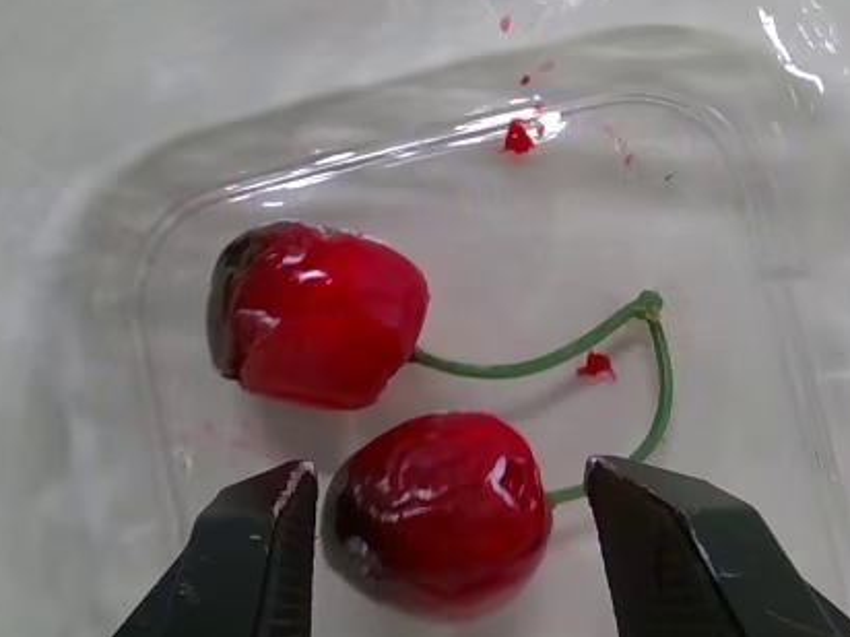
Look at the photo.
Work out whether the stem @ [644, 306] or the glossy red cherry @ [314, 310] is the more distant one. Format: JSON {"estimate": "stem"}
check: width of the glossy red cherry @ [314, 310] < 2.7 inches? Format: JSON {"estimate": true}
